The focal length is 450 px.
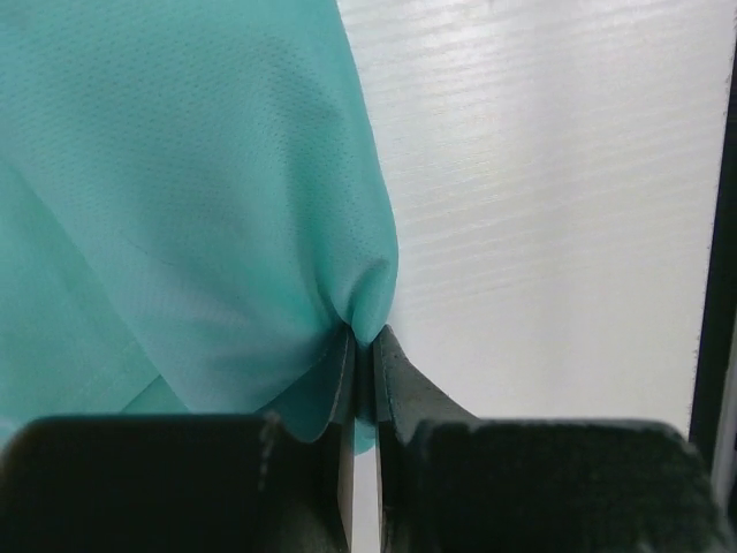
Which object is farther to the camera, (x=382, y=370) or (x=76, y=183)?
(x=76, y=183)

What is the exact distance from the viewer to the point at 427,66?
5.68 inches

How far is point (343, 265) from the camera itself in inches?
5.79

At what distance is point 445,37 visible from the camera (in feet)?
0.466

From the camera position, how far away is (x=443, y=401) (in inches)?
3.37

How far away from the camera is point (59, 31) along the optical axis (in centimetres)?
12.3

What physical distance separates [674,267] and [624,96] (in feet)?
0.247

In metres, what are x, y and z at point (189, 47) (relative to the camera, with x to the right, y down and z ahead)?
(-0.052, -0.068, 0.128)

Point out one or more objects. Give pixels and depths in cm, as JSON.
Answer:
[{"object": "white table", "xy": [553, 207], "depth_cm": 16.8}, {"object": "teal t-shirt", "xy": [173, 207], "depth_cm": 14.3}]

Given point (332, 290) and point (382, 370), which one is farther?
point (332, 290)

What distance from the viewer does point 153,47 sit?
12.7cm

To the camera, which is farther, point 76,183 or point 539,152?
point 539,152

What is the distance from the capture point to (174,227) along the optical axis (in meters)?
0.144

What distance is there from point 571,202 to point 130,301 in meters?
0.160

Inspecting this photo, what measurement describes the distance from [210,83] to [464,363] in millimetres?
137

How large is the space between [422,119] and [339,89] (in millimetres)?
31

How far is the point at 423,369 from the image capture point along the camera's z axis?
185 millimetres

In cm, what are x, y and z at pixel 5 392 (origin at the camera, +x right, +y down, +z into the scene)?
(-12.8, 3.7, 15.6)
